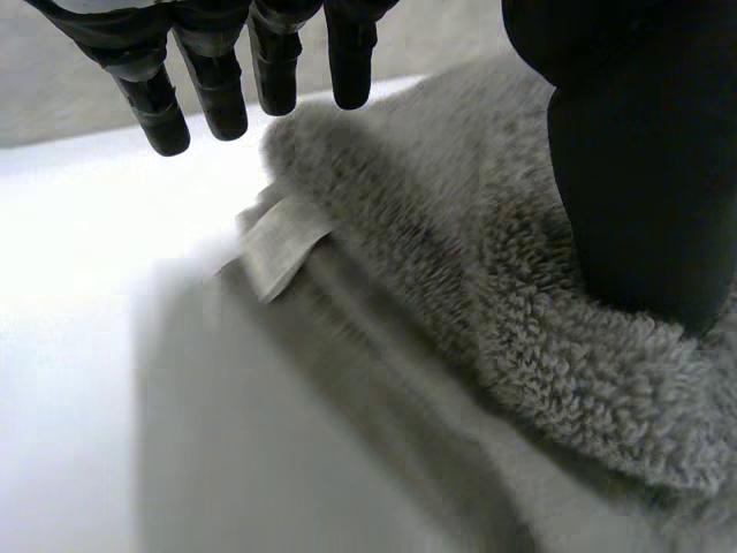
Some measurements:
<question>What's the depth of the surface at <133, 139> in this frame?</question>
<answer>The surface at <133, 139> sits about 0.507 m away.</answer>
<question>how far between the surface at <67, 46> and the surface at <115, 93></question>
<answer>Around 0.063 m, point to point.</answer>
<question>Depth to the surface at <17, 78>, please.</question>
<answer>It's roughly 0.497 m from the lens.</answer>
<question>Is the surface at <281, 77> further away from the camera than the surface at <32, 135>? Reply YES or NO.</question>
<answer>NO</answer>
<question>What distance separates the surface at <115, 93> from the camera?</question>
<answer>0.544 m from the camera.</answer>
